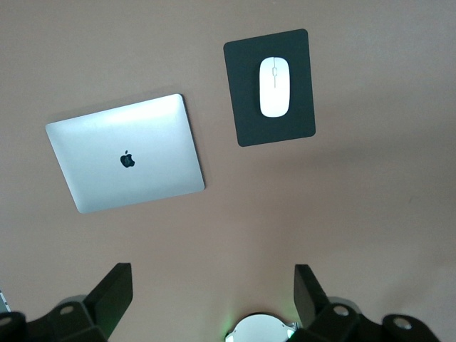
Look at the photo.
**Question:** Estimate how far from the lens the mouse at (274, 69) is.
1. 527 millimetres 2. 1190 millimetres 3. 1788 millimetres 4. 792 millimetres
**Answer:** 1. 527 millimetres

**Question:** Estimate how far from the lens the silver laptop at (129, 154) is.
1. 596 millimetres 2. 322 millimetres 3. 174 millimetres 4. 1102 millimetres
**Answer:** 1. 596 millimetres

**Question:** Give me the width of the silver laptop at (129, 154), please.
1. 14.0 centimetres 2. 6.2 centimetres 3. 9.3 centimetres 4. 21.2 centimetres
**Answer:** 4. 21.2 centimetres

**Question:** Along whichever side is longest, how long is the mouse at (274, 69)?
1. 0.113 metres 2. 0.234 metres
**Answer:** 1. 0.113 metres

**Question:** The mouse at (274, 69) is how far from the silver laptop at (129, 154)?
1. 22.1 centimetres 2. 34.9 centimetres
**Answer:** 2. 34.9 centimetres

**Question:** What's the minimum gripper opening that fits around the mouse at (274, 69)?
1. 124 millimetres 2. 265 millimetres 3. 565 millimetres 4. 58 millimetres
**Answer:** 4. 58 millimetres

